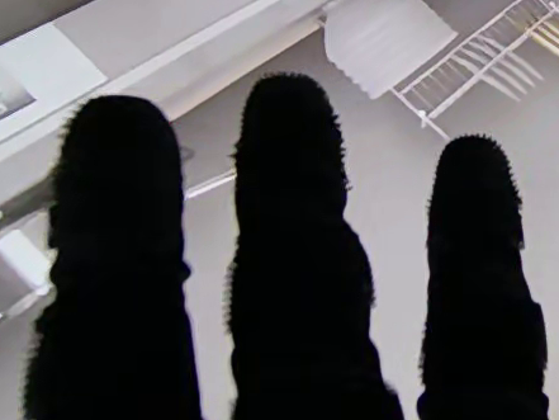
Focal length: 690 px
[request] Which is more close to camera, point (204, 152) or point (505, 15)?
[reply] The nearer to the camera, of point (204, 152) and point (505, 15), is point (204, 152).
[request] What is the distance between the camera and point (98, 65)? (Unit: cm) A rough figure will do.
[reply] Point (98, 65) appears at a camera distance of 50 cm.
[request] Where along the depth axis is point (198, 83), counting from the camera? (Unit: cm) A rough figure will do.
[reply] Along the camera's viewing axis, point (198, 83) is 50 cm out.
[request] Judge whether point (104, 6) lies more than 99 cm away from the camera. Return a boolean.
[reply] False
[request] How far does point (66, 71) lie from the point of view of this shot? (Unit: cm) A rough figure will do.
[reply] The distance between the lens and point (66, 71) is 49 cm.
